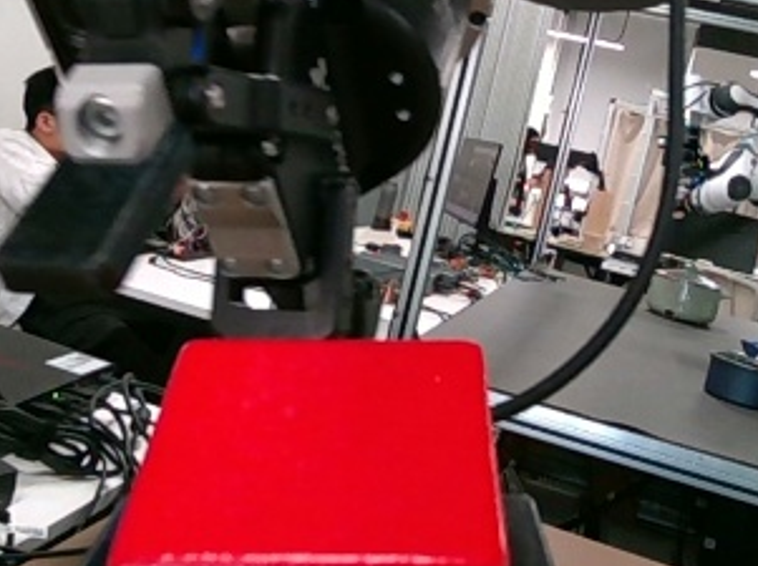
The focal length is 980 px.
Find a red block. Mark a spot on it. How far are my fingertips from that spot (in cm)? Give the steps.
Where the fingertips would meet: pixel (324, 548), depth ≈ 16.4 cm
Red block: pixel (308, 559), depth ≈ 11.9 cm
Ahead = object depth − fingertip depth = 11.9 − 16.4 = -4.5 cm
Right of the fingertips ≈ 0.1 cm
Down from the fingertips ≈ -1.6 cm
Total distance = √(ahead² + right² + down²) = √((-4.5)² + 0.1² + (-1.6)²) = 4.8 cm
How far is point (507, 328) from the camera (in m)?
2.48
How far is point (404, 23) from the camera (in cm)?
26.9
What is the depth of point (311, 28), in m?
0.27
